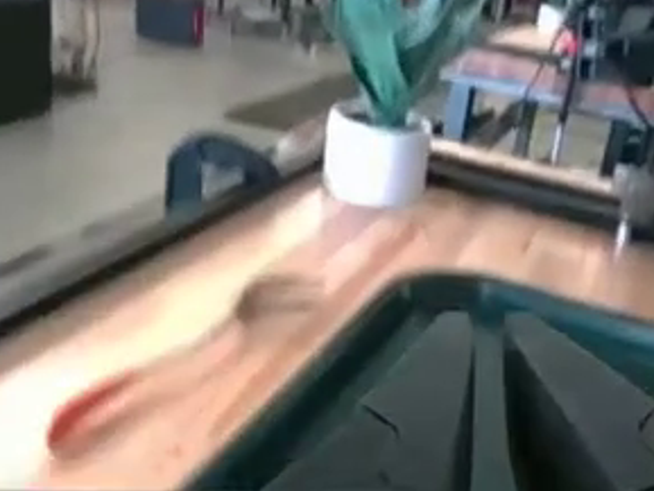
which is deeper the point at [57, 191] or the point at [173, 440]
The point at [57, 191], I'd say.

The point at [55, 209] and the point at [198, 299]: which is further from the camera?
The point at [55, 209] is farther.

What depth does the camera see the point at [487, 87] at (inches)? Roughly is fine.
66 in from the camera.

Which has the lower depth value, the point at [91, 299] or the point at [442, 451]?
The point at [442, 451], it seems.

Estimate the real-world distance between the point at [173, 440] and the point at [198, 299]. Measure in inches. Roughly is fine.
Close to 6 in.

